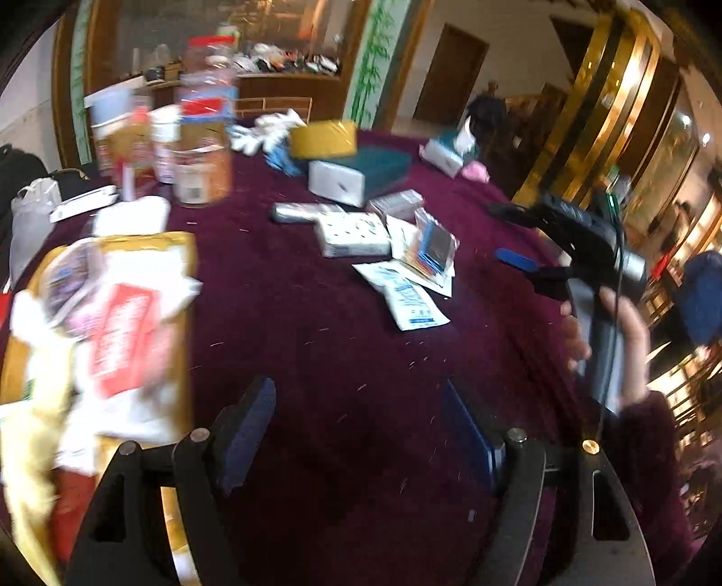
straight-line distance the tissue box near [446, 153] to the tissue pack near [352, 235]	38 cm
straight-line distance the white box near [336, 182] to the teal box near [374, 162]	6 cm
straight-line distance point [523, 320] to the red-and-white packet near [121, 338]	38 cm
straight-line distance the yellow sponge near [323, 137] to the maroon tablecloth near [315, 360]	29 cm
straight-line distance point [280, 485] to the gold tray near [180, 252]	20 cm
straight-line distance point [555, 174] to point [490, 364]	216 cm
